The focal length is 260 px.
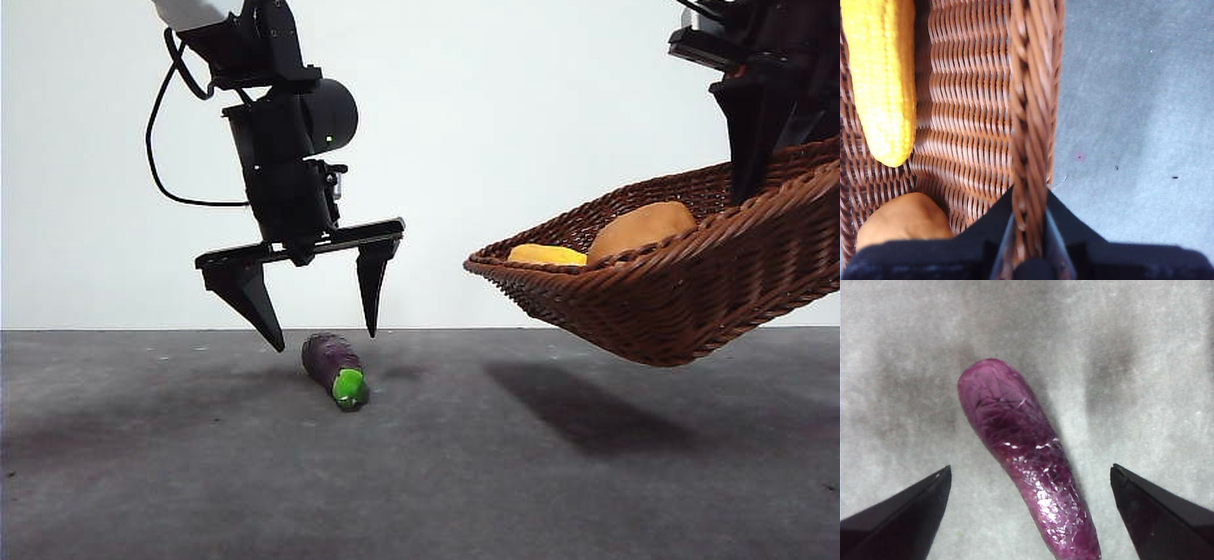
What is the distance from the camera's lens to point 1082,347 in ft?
0.582

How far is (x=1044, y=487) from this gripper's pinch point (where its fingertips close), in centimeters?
1.7

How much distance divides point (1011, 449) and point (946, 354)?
74mm

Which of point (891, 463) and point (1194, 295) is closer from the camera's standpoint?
point (891, 463)

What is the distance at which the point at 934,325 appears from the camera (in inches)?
6.36

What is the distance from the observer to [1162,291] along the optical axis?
184mm

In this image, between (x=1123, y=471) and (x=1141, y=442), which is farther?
(x=1141, y=442)

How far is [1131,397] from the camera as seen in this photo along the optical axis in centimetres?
18.5

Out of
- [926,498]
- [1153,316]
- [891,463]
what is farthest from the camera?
[1153,316]

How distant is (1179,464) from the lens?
19.5cm

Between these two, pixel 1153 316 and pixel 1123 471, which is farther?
pixel 1153 316

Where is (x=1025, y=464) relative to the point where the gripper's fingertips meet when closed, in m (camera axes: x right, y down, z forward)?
(-0.003, -0.003, 0.009)

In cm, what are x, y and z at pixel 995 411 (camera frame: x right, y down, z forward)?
(-1.9, -0.5, 13.8)

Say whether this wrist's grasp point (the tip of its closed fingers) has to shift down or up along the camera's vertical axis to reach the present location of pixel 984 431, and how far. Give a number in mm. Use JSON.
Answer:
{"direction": "up", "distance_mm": 21}

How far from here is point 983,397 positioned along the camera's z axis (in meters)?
0.139

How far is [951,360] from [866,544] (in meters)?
0.116

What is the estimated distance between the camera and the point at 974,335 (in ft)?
0.544

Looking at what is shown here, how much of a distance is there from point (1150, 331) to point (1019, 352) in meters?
0.093

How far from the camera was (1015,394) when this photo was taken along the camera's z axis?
0.139 m

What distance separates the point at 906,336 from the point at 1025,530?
146 millimetres

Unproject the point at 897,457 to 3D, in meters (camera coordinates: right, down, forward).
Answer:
(-0.082, 0.023, 0.163)

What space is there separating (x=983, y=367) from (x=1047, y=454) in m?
0.059

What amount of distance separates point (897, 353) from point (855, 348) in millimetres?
23

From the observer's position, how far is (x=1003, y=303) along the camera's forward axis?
0.548 ft

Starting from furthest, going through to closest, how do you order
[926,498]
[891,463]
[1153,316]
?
[1153,316]
[891,463]
[926,498]

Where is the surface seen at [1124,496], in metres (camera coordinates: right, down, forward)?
(0.041, 0.033, 0.117)

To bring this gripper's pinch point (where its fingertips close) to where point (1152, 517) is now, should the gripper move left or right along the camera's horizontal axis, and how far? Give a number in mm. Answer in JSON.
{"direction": "right", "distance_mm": 44}
